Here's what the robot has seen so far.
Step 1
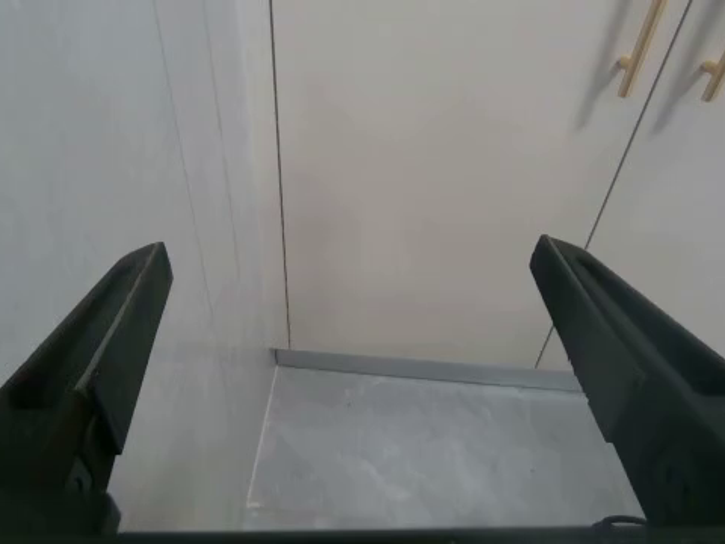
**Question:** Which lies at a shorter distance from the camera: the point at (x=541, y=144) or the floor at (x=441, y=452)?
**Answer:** The point at (x=541, y=144)

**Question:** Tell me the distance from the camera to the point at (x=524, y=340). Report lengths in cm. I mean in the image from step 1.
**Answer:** ~78.5 cm

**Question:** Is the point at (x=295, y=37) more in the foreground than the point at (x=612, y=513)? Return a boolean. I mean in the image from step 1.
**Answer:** True

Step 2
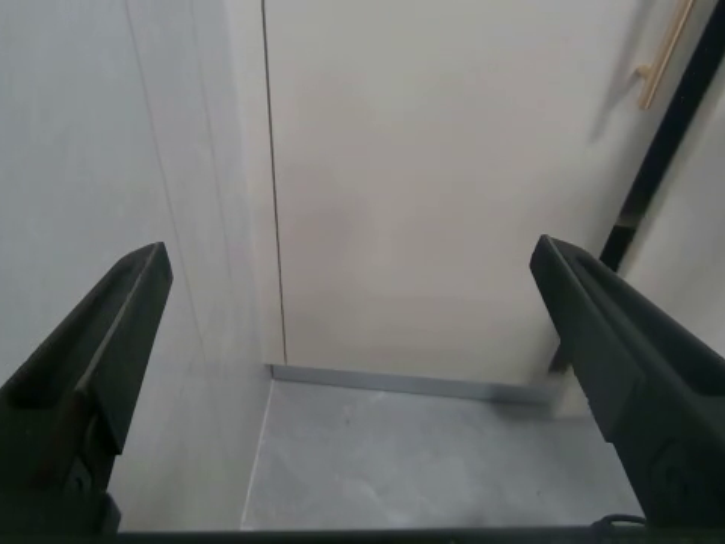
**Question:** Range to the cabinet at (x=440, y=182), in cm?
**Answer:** ~56.0 cm

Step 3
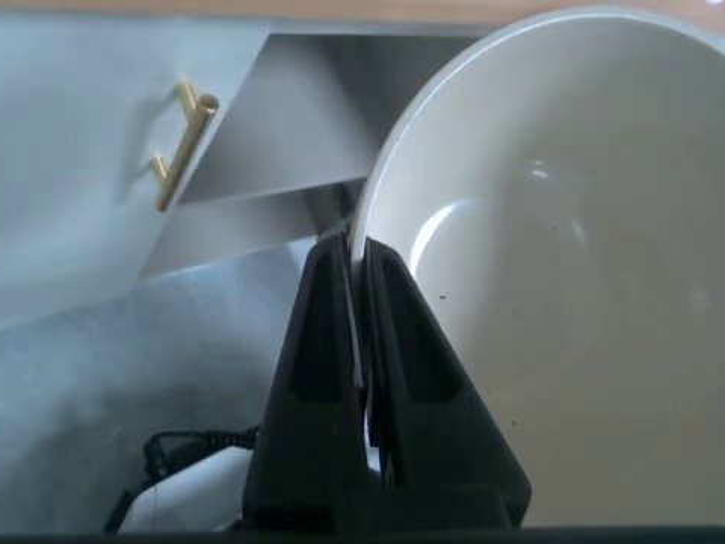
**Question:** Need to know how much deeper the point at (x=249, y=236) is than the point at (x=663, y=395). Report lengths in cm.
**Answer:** ~70.0 cm

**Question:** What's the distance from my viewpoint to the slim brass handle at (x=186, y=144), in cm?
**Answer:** ~27.8 cm

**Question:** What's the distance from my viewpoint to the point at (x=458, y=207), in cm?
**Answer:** ~18.1 cm

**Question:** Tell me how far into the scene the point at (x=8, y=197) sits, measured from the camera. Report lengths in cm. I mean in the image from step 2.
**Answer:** ~19.7 cm

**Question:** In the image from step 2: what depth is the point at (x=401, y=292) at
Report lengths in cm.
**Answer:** ~66.6 cm

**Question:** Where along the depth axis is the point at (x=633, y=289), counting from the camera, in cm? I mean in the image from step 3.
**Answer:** ~18.2 cm

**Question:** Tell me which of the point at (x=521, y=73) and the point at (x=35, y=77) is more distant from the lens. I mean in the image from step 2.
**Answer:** The point at (x=521, y=73)

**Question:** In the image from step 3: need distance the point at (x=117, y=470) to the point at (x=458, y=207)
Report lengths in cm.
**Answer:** ~82.4 cm

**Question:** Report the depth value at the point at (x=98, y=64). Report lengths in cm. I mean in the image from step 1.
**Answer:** ~25.9 cm

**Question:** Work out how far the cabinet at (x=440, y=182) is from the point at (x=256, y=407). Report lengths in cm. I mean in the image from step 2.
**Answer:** ~44.8 cm

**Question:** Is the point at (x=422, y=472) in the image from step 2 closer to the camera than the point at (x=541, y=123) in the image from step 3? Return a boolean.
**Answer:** False

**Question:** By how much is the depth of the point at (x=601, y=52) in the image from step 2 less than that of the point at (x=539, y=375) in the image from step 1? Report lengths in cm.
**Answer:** 44.0 cm

